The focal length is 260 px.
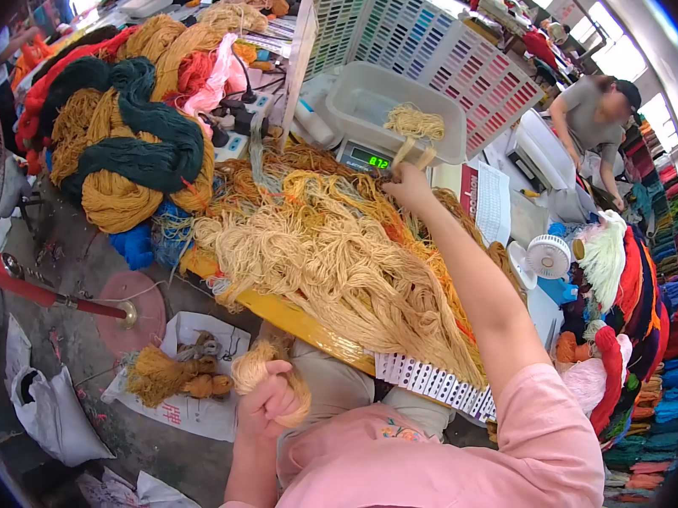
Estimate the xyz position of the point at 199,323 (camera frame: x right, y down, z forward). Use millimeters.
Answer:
(-537, 270, 892)

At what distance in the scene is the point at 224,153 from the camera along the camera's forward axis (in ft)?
1.484

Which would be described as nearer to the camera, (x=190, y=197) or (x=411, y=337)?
(x=190, y=197)

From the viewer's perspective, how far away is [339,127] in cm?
48.4

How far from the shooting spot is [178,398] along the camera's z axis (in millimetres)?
795

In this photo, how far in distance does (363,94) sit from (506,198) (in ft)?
1.421

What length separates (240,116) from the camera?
0.439 metres

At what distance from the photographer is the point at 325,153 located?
20.16 inches

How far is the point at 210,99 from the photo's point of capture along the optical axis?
1.357ft

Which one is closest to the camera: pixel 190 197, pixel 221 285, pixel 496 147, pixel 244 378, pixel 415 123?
pixel 244 378

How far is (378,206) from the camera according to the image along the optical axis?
46.7 cm

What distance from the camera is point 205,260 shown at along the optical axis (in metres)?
0.430

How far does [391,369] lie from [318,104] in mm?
623

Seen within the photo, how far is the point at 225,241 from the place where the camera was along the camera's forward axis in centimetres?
41.3

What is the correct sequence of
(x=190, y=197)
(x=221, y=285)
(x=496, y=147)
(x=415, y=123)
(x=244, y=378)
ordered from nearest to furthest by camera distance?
(x=244, y=378)
(x=190, y=197)
(x=221, y=285)
(x=415, y=123)
(x=496, y=147)

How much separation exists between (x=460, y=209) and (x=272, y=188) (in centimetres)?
40.3

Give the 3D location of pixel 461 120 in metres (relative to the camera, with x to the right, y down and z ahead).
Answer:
(0.265, -0.288, 0.472)

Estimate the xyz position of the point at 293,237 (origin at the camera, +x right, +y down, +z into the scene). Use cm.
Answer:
(-7.2, -2.6, 41.0)

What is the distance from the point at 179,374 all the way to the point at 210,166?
0.775 m

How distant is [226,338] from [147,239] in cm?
62.3

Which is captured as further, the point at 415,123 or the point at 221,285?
the point at 415,123

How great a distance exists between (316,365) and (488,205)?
53.4 centimetres
